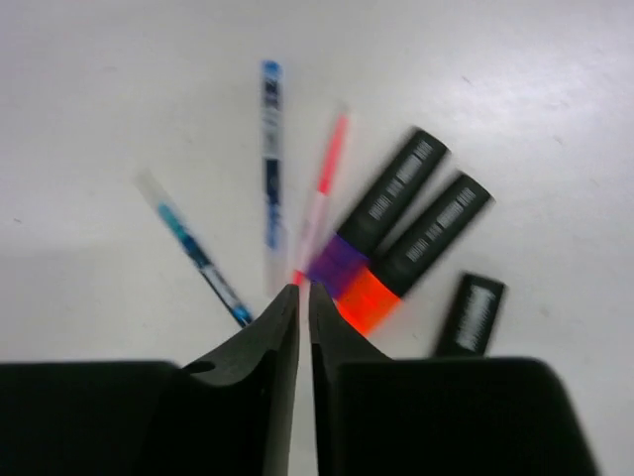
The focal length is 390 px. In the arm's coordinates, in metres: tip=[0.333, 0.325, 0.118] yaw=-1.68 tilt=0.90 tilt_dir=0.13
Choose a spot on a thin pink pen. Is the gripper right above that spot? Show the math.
Thin pink pen: at (311, 228)
Where the gripper would land: (349, 273)
Error right in the picture ≈ -0.026 m
Error up in the picture ≈ 0.025 m
Picture right, in the arm's axes = (cos(yaw), sin(yaw)) = (cos(-1.68), sin(-1.68)) = (-0.109, -0.994)
Picture up, in the arm's axes = (-sin(yaw), cos(yaw)) = (0.994, -0.109)
Move = error right × picture right + error up × picture up = -0.026 × (-0.109, -0.994) + 0.025 × (0.994, -0.109) = (0.028, 0.023) m
Target = tip + move = (0.333, 0.325) + (0.028, 0.023) = (0.361, 0.348) m
Distance to move = √(0.028² + 0.023²) = 0.036 m
Lined up (within 0.02 m)? 0.036 ≥ 0.02, so no
